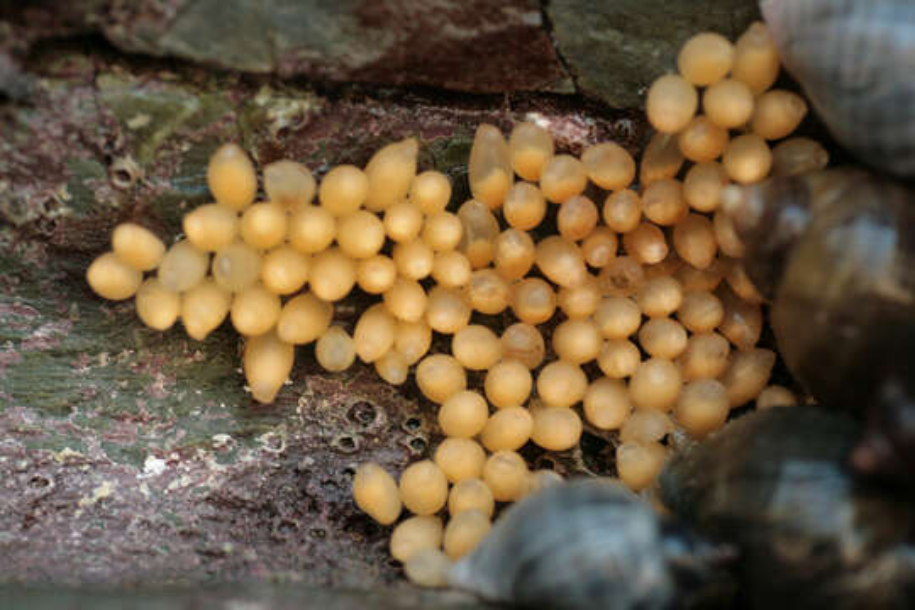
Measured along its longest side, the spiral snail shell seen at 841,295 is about 2.3 centimeters.
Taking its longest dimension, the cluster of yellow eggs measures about 6.2 centimeters.
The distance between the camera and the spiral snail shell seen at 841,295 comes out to 10.0 centimeters.
